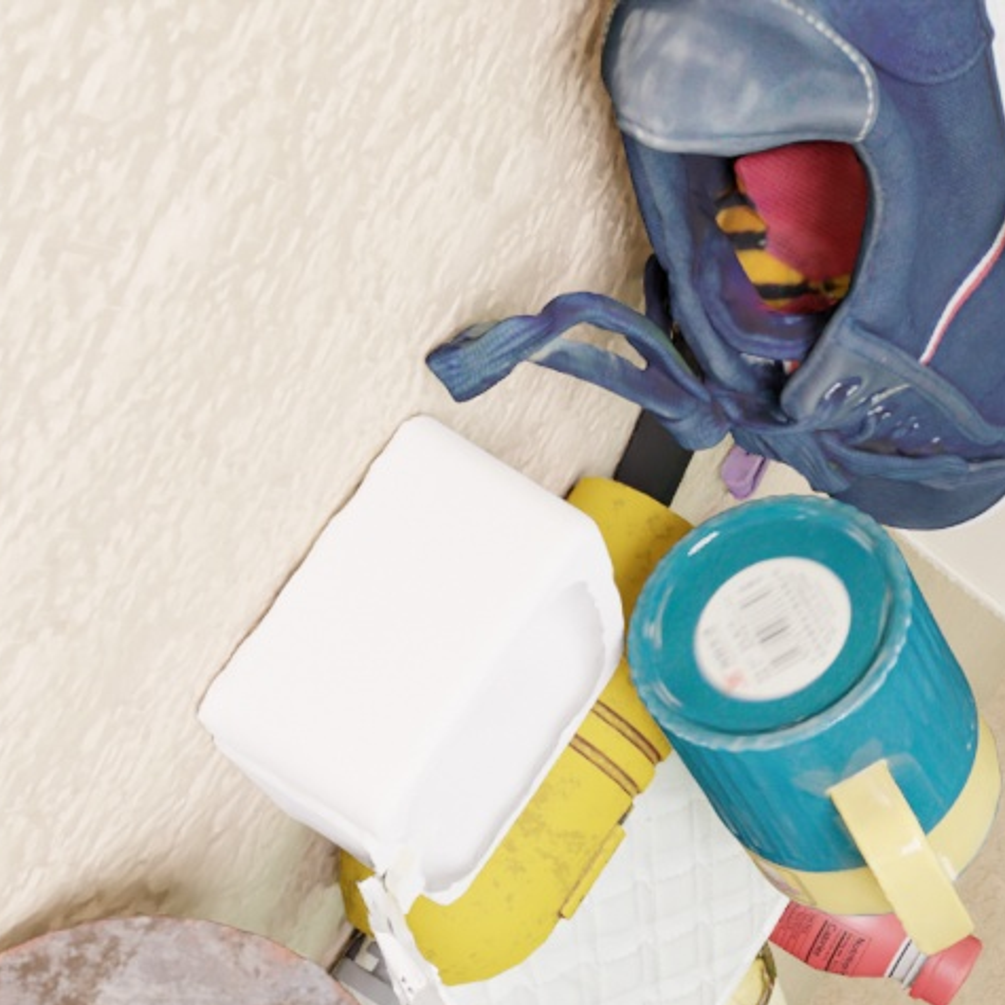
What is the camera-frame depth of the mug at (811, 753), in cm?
53.5
